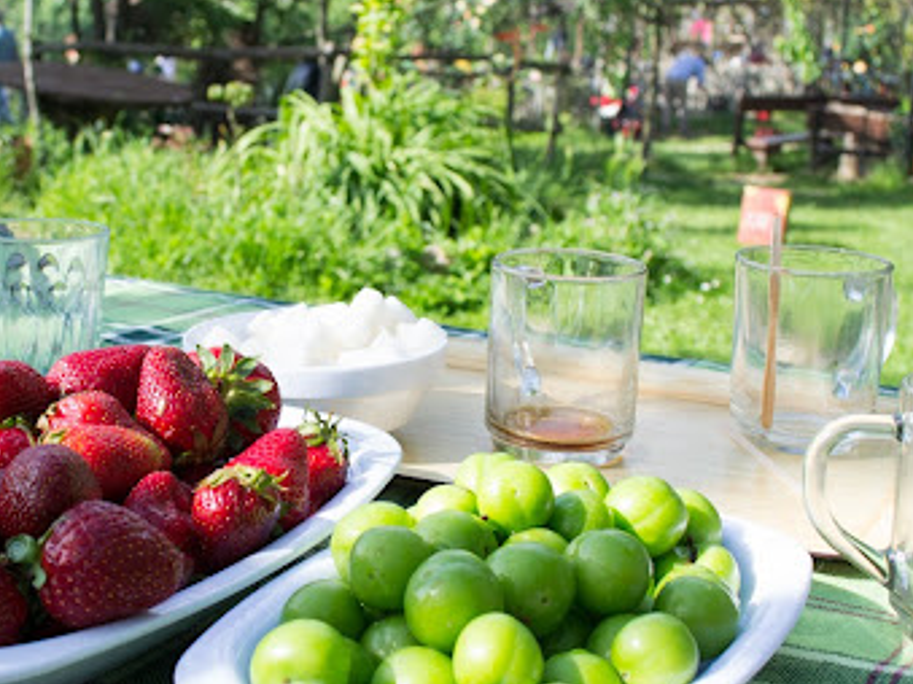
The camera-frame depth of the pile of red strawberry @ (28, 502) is 662 mm.
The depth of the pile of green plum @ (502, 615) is 638 mm.
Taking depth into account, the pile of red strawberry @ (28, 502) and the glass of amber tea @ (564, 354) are 315 mm apart.
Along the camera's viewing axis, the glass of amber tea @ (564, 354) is 899 mm out.
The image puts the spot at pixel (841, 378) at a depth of 946 mm.
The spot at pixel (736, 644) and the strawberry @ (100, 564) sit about 204 mm from each other.
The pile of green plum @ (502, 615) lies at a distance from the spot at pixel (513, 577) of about 23 mm.
